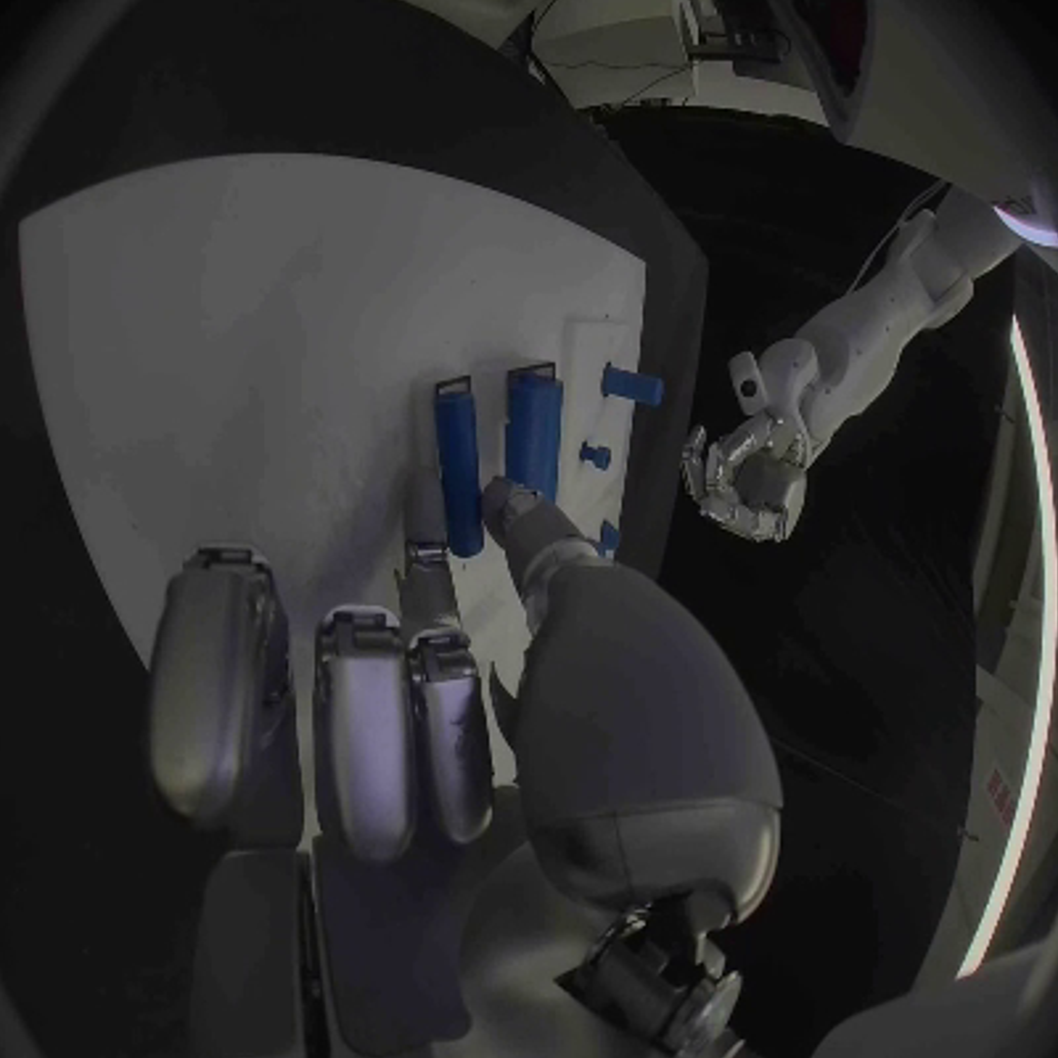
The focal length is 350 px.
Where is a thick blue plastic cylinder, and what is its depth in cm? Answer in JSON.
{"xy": [535, 400], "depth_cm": 14.6}
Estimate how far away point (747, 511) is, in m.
0.269
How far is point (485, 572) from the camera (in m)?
0.204
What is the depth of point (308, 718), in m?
0.129
